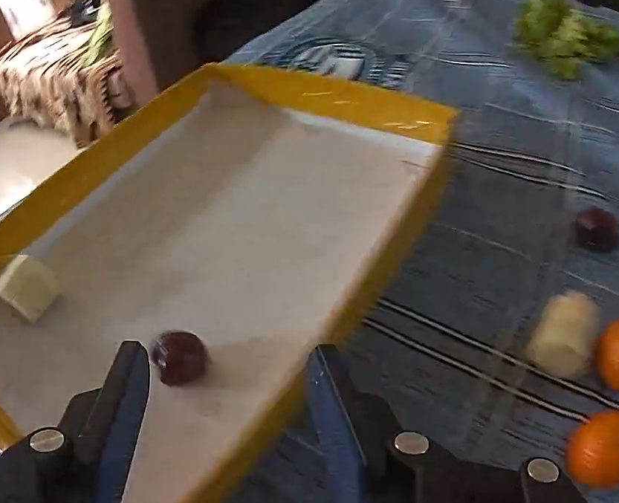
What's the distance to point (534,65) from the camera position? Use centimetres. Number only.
38.8

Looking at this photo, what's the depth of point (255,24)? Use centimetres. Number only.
121.5

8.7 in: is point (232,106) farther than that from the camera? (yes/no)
Yes.

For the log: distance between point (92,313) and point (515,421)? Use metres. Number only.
0.234

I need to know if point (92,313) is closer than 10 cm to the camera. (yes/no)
No.

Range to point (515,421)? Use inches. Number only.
7.3

